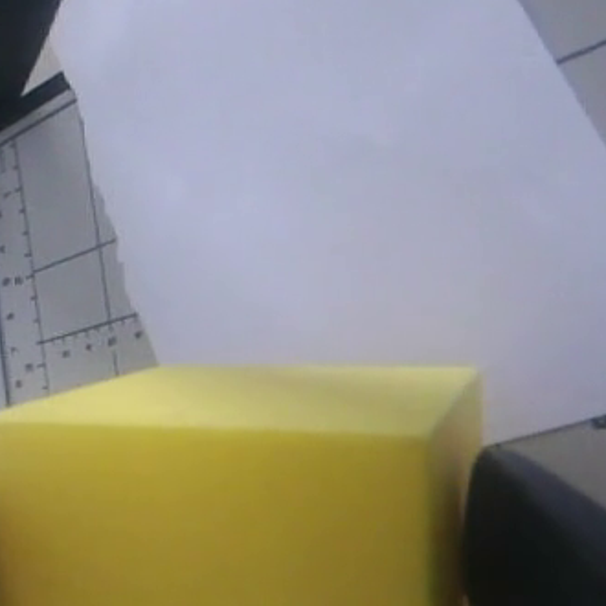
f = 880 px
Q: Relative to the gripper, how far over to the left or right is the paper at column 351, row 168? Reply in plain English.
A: The TCP must translate sideways to align with the paper at column 351, row 168, by 3.1 cm to the right.
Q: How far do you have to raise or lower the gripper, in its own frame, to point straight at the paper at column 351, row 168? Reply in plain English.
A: The gripper's vertical error to the paper at column 351, row 168, expressed in its own frame, is 4.1 cm up.
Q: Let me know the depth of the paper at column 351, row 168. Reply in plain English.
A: The range from the camera to the paper at column 351, row 168 is 17.7 cm.
